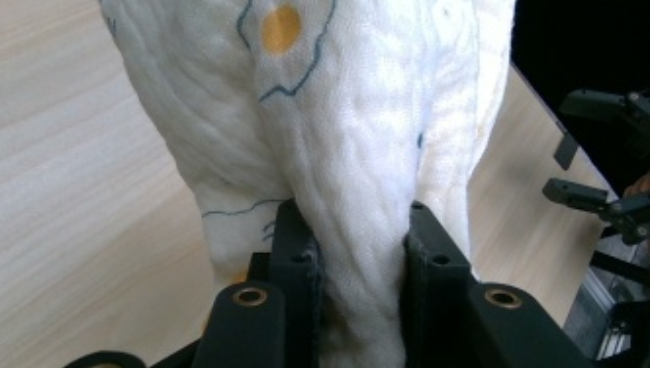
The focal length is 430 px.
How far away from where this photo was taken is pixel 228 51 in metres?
0.085

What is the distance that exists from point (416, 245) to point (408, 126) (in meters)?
0.023

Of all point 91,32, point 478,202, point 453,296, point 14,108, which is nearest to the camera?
point 453,296

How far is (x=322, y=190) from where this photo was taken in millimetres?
83

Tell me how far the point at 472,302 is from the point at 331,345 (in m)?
0.033

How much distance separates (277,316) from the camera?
0.065m

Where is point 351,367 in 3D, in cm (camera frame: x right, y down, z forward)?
(0.6, 3.9, 8.8)

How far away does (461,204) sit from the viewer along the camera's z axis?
0.369ft

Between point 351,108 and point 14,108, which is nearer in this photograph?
point 351,108

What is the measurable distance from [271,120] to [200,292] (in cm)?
17.4

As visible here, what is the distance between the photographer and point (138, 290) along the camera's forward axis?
21.7 cm

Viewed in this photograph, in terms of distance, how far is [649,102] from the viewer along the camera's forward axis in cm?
34.0

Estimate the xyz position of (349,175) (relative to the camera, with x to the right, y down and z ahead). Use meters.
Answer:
(0.005, -0.002, 0.081)

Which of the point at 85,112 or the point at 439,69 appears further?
the point at 85,112

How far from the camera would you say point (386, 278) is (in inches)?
3.33

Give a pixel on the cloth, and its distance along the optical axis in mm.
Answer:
(329, 94), 79 mm

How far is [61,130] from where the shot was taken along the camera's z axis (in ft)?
0.730

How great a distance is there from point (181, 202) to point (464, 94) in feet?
0.608
